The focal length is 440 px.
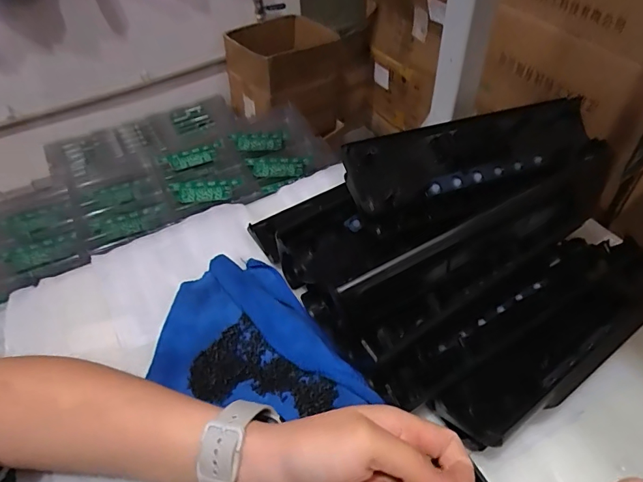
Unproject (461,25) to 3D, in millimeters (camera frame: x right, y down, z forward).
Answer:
(154, -238, 484)

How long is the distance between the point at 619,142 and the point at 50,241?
1.223 metres

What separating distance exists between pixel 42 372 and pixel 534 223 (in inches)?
15.06

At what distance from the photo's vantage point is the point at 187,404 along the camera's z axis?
0.905ft

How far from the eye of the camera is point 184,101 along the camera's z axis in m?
1.679

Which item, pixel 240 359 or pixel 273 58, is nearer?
pixel 240 359

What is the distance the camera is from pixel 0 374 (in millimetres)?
308

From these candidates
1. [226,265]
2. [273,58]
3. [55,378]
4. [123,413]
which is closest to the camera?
[123,413]

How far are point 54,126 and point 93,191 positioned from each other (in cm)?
81.1

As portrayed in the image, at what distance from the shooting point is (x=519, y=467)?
1.029 ft

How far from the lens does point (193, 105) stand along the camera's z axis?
1699 mm

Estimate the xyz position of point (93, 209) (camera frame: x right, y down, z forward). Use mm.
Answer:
(-433, -60, 836)

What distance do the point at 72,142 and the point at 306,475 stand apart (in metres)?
1.568

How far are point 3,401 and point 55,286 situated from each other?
0.585 feet

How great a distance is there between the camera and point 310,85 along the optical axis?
149.9cm

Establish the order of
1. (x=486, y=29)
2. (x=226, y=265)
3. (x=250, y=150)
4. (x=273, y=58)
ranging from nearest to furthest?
1. (x=226, y=265)
2. (x=486, y=29)
3. (x=250, y=150)
4. (x=273, y=58)

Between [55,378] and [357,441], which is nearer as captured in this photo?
[357,441]

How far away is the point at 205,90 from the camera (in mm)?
1664

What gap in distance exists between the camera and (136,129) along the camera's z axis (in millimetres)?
1562

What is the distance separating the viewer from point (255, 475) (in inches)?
9.22

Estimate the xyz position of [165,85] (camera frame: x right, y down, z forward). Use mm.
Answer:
(-567, -570, 1605)

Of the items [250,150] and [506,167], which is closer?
[506,167]

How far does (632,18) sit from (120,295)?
43.45 inches
